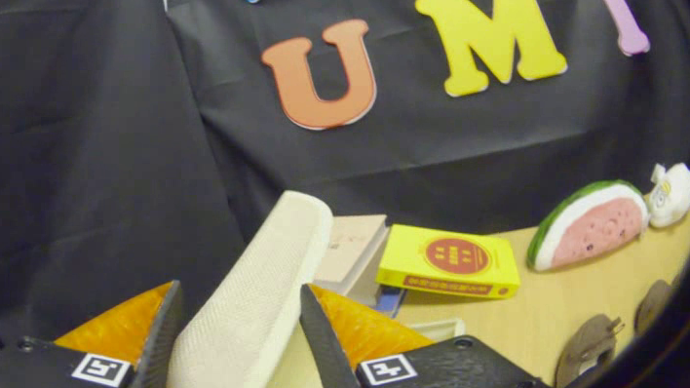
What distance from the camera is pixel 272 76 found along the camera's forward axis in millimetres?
874

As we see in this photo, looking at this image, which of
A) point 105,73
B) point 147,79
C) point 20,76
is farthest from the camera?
point 147,79

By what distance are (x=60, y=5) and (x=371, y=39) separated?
951 mm

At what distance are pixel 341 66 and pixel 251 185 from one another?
523 millimetres

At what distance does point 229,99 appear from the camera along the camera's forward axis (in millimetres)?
907

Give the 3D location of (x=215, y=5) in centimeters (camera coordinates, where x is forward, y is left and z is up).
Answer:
(81.2, 40.0, 73.1)

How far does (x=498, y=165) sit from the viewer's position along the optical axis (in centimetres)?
77.8

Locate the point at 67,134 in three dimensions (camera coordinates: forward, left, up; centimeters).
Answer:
(56.9, 71.3, 15.5)

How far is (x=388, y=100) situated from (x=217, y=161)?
598 mm

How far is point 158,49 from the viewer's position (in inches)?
31.05

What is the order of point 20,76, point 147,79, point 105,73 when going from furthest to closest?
point 147,79
point 105,73
point 20,76

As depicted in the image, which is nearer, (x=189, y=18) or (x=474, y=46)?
(x=474, y=46)

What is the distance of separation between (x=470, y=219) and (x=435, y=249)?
340 millimetres

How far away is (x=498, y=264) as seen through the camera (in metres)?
0.521

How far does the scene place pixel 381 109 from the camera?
82.1 centimetres

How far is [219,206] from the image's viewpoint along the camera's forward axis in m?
0.977

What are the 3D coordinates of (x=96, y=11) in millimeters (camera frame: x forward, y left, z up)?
(571, 730, 638)

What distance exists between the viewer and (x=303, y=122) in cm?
89.3

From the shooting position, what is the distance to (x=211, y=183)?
37.68 inches

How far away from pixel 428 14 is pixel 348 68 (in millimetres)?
293

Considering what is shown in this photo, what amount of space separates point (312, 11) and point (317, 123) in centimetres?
38.4

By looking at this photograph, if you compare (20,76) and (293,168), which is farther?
(293,168)

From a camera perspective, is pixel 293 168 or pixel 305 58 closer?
pixel 305 58
